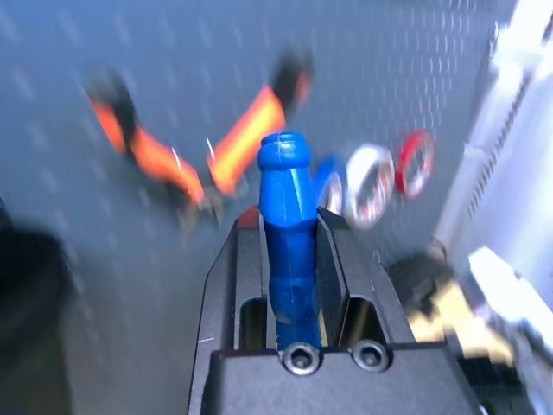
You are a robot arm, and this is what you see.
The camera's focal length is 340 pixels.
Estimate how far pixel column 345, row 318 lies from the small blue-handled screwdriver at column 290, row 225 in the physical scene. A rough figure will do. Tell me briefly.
approx 4 centimeters
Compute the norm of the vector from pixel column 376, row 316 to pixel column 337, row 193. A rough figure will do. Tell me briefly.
22 centimeters or so.
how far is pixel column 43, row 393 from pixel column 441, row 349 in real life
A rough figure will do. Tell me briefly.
About 18 centimeters, straight-line.
